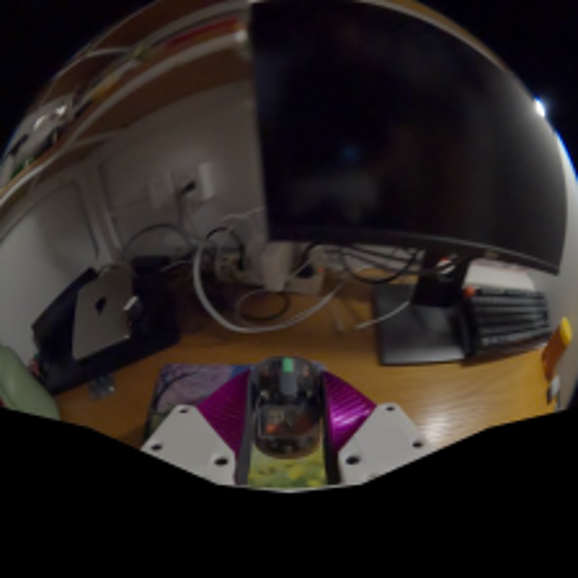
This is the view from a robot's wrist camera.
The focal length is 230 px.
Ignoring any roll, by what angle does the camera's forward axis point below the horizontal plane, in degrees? 39 deg
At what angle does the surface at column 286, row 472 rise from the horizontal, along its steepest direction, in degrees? 0 deg
